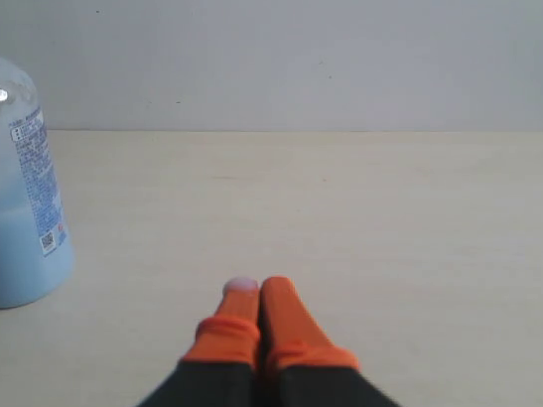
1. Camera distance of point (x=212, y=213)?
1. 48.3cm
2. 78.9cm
1. 48.3cm
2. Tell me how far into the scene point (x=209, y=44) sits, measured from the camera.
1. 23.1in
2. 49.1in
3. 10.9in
1. 23.1in
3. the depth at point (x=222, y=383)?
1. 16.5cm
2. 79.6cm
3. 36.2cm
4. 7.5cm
4. 7.5cm
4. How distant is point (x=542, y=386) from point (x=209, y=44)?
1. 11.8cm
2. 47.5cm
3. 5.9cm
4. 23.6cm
2. 47.5cm
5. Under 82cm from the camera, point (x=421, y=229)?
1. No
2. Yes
2. Yes
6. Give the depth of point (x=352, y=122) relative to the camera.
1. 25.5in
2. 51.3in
1. 25.5in
